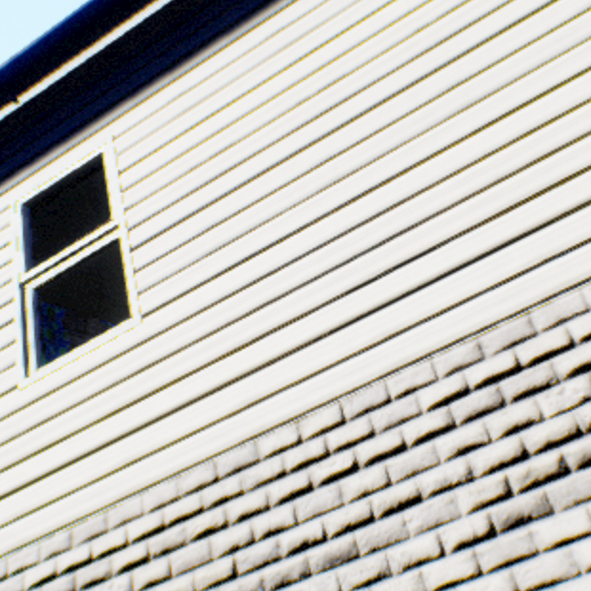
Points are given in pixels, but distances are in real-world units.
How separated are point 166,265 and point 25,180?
5.93 feet

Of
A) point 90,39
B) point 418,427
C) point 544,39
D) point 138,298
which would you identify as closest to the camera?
point 418,427

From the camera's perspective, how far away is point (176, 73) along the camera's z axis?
450 centimetres

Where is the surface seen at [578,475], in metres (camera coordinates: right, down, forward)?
(1.17, 0.74, 2.45)

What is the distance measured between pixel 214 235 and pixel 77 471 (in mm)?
1603

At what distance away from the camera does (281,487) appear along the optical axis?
10.3 feet

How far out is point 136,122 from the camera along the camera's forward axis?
4.55 m

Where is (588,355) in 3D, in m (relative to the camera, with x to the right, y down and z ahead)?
(1.28, 0.26, 2.54)

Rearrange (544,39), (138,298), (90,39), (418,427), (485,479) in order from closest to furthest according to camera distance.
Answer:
(485,479)
(418,427)
(544,39)
(138,298)
(90,39)

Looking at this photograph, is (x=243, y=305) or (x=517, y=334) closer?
(x=517, y=334)

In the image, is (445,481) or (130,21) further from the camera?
(130,21)

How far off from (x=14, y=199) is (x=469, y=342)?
12.5 ft

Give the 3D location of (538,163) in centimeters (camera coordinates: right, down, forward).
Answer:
(122, -67, 289)

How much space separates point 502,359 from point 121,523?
89.5 inches

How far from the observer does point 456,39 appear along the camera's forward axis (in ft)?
11.0

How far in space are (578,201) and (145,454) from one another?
2693 mm

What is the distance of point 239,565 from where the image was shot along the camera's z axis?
10.3 ft

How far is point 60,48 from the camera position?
467 cm

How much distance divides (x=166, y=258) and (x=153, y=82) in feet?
4.90

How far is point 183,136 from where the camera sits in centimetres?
425

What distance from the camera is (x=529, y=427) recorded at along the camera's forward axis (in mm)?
2596

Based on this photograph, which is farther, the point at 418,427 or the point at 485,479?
the point at 418,427

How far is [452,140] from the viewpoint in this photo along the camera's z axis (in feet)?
10.4
